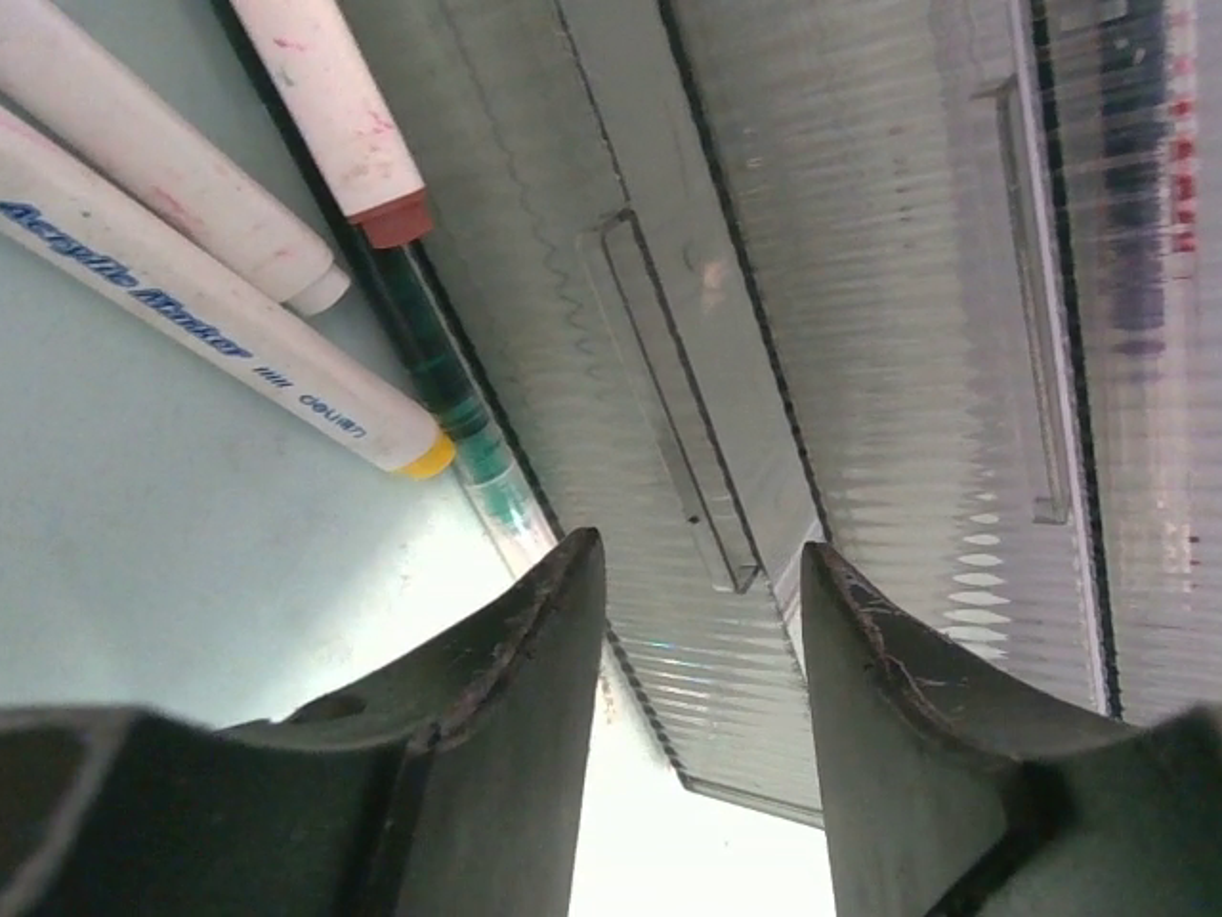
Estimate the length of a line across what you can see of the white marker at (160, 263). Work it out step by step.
Real size ≈ 1.2 cm
Edges: (127, 310), (180, 235)
Size in the image = √((180 - 127)² + (310 - 235)²) = 92 px
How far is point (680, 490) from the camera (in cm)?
15.6
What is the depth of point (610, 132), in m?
0.126
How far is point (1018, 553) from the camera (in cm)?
14.8
